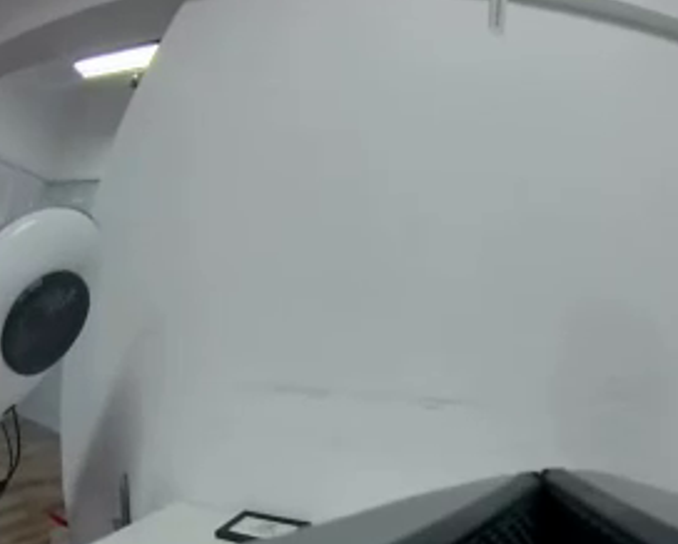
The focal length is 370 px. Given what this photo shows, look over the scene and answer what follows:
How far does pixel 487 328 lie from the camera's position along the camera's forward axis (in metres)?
0.690

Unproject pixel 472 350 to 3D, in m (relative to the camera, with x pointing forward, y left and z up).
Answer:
(0.690, -0.246, -0.153)

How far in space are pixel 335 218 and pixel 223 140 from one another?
1.239 feet

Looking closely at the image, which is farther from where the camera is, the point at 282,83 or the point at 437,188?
the point at 282,83

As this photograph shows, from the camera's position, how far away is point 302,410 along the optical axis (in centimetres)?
77.0

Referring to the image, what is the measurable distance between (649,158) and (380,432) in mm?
872

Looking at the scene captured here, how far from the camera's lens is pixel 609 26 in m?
0.771

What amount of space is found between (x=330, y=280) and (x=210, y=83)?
66.8 cm

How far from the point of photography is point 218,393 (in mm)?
836

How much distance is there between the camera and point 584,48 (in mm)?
773

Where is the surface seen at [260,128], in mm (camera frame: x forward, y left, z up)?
(959, 203, 339)

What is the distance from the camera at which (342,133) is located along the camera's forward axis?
34.94 inches

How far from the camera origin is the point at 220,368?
2.772 ft

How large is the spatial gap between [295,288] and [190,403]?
340 mm

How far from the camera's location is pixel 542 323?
25.89 inches

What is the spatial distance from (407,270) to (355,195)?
8.02 inches

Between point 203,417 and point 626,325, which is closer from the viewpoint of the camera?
point 626,325

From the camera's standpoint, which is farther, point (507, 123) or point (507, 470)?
point (507, 123)

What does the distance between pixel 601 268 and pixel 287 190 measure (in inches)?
27.84

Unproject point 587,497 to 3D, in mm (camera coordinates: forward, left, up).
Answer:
(70, -56, -58)

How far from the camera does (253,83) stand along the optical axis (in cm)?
100.7
